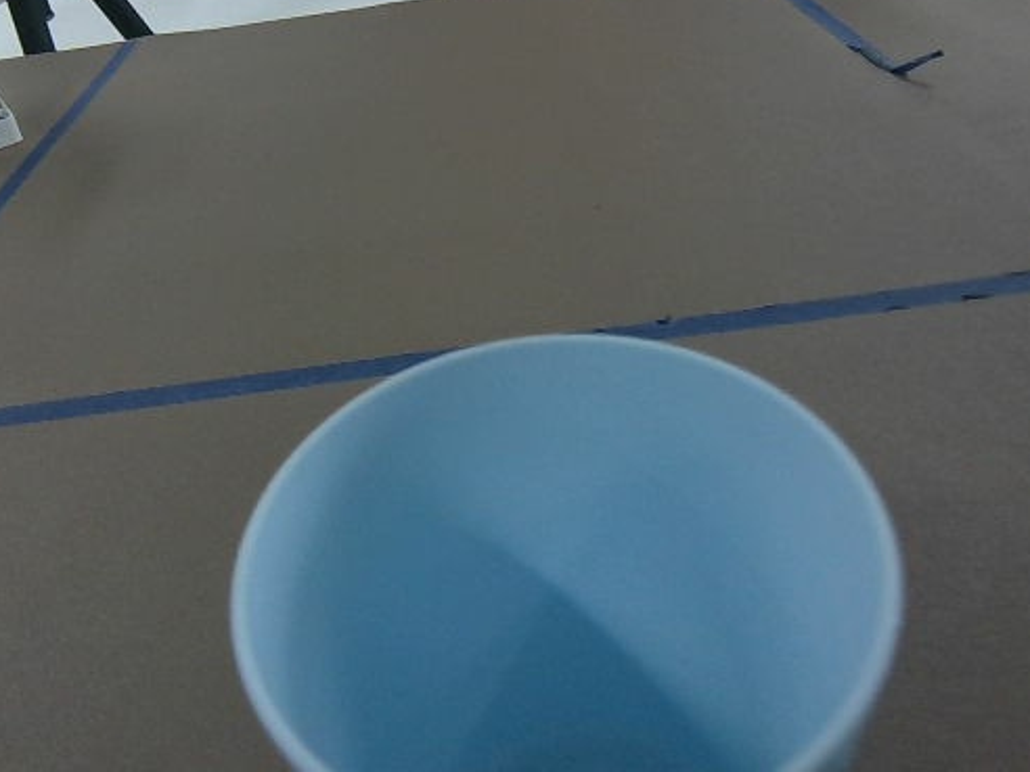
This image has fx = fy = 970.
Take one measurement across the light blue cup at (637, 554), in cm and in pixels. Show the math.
Real size ≈ 8.6 cm
Edges: (239, 554), (897, 554)
Apparent size = 897 - 239 = 658 px
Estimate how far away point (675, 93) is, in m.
0.437
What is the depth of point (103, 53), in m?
0.599
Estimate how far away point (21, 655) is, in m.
0.223
